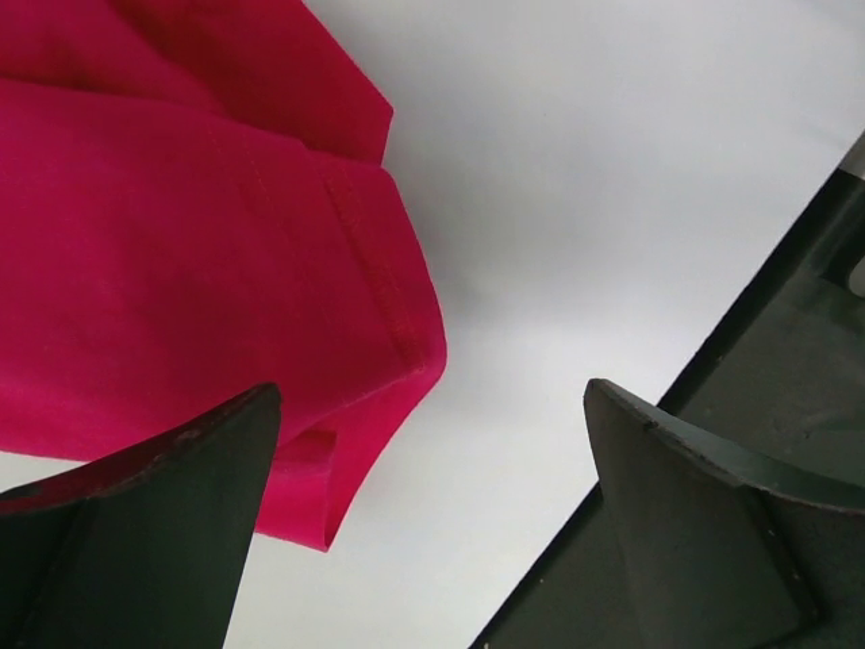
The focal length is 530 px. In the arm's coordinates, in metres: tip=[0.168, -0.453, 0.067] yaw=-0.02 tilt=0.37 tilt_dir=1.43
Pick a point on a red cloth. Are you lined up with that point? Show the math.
Red cloth: pixel (208, 242)
Spot straight below the gripper: (427, 348)
Offset right in the picture: about -0.059 m
Offset up in the picture: about 0.040 m
Picture right, in the arm's axes = (cos(yaw), sin(yaw)) = (cos(-0.02), sin(-0.02)) = (1.000, -0.020)
Picture up, in the arm's axes = (-sin(yaw), cos(yaw)) = (0.020, 1.000)
Move = offset right * picture right + offset up * picture up = -0.059 * (1.000, -0.020) + 0.040 * (0.020, 1.000) = (-0.058, 0.041) m
New position = tip + move = (0.168, -0.453) + (-0.058, 0.041) = (0.110, -0.412) m
Distance to move = sqrt((-0.058)^2 + 0.041^2) = 0.071 m
Lined up (within 0.02 m)? 0.071 >= 0.02, so no
